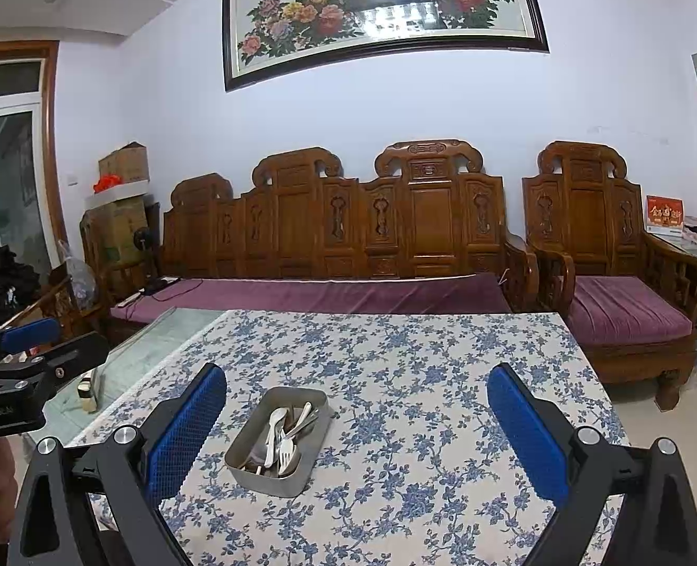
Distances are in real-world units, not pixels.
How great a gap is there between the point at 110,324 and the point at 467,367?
75.22 inches

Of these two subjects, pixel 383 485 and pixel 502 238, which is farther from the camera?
pixel 502 238

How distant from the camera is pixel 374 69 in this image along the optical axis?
1370 mm

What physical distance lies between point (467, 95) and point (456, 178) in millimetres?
433

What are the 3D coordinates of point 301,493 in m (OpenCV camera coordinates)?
(-0.073, 0.316, 0.408)

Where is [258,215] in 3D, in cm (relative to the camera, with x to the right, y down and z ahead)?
(-50.9, -37.8, 175.1)

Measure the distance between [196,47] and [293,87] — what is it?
867 millimetres

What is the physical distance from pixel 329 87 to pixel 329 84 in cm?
1.5

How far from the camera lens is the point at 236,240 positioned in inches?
71.42

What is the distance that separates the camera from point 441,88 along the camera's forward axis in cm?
131.7

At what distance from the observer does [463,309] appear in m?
1.135

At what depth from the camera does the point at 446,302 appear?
1.206 m

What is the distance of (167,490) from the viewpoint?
0.068 metres

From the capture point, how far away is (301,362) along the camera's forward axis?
0.757m

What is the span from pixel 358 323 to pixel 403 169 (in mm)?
909

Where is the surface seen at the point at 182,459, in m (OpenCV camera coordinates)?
(-0.052, 0.055, 0.080)

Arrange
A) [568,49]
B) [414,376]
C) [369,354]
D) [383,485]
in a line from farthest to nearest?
1. [568,49]
2. [369,354]
3. [414,376]
4. [383,485]

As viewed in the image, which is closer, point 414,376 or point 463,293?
point 414,376

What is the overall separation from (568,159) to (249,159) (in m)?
1.724

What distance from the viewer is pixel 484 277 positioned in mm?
1378

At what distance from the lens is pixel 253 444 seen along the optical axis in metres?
0.504

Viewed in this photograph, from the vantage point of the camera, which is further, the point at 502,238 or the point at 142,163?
the point at 142,163

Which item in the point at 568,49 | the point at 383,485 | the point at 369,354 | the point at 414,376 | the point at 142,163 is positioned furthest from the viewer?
the point at 142,163
